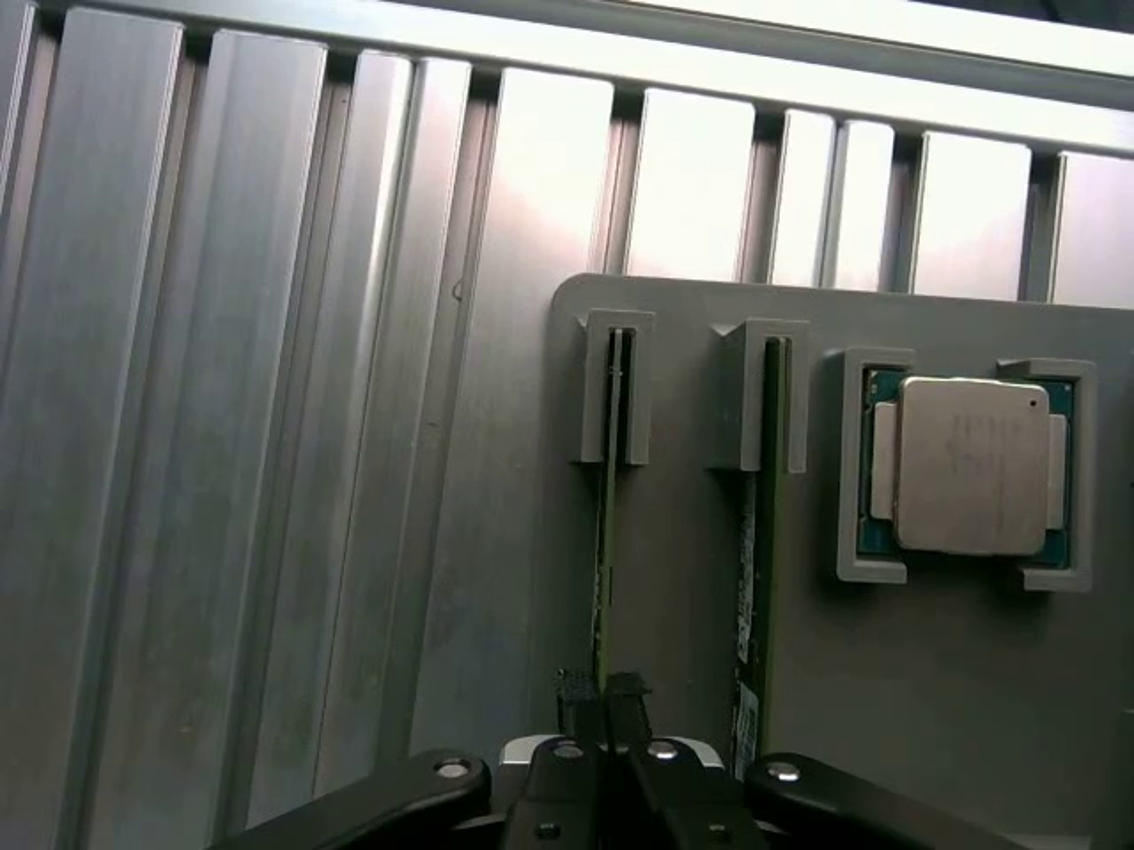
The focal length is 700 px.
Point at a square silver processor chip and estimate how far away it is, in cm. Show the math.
Location: (970, 494)
Opposite edges: (969, 555), (975, 380)
Span in pixels = √((975 − 969)² + (555 − 380)²) = 175 px
Actual span ≈ 4.3 cm
Distance from the camera = focal length × actual span ÷ span in pixels = 700 × 4.3 ÷ 175 = 17.2 cm
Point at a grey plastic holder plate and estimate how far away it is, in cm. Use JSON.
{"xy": [954, 686], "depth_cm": 18.2}
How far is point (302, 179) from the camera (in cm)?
18.8
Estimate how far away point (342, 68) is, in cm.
19.2
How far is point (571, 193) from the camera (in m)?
0.19
